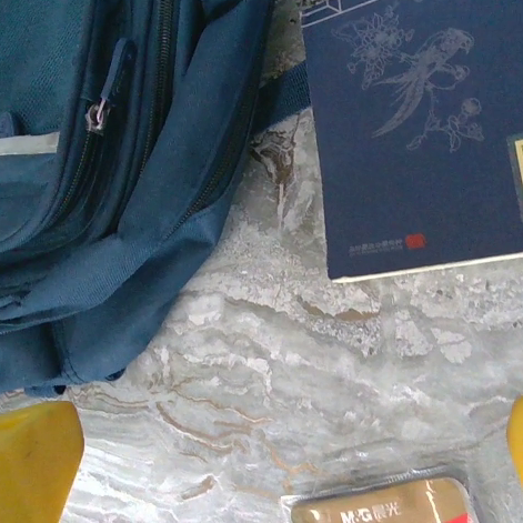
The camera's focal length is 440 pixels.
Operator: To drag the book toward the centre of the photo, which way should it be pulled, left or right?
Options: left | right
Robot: left
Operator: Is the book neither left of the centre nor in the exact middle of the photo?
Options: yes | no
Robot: yes
